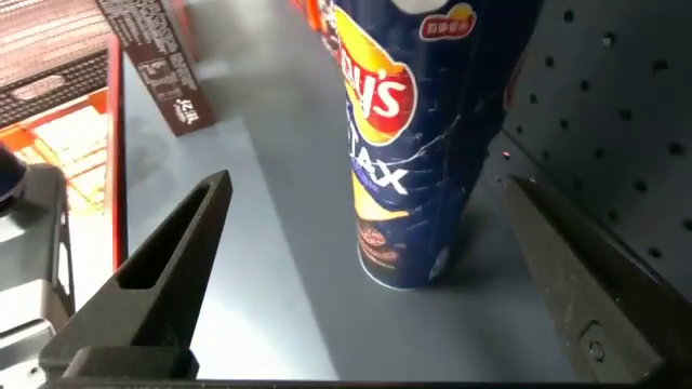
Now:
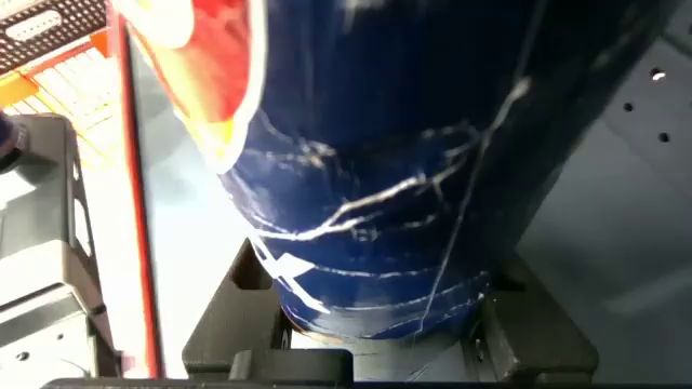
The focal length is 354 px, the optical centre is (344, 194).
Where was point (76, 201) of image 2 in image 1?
[61, 245]
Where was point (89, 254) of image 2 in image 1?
[68, 294]
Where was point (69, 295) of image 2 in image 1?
[47, 330]
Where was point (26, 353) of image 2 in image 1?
[1, 386]
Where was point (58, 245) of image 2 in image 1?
[41, 285]
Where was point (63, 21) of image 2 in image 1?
[65, 83]
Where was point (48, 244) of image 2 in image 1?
[31, 284]
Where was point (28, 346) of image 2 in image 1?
[1, 380]
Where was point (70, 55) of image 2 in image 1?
[68, 112]
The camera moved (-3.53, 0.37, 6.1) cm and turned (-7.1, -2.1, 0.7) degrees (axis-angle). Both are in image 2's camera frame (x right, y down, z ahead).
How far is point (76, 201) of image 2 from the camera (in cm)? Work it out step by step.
Same point in image 1: (61, 245)
Lens distortion: small
Without the rotation = (61, 245) rotated by (7.1, 2.1, -0.7) degrees = (85, 203)
Disparity in x = 85 − 76 = 9 px, too small to triangulate
Depth by eye ≈ 40.0 cm
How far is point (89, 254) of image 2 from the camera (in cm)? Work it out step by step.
Same point in image 1: (68, 294)
Lens distortion: small
Without the rotation = (68, 294) rotated by (7.1, 2.1, -0.7) degrees = (96, 249)
Disparity in x = 96 − 89 = 7 px, too small to triangulate
Depth by eye ≈ 38.6 cm
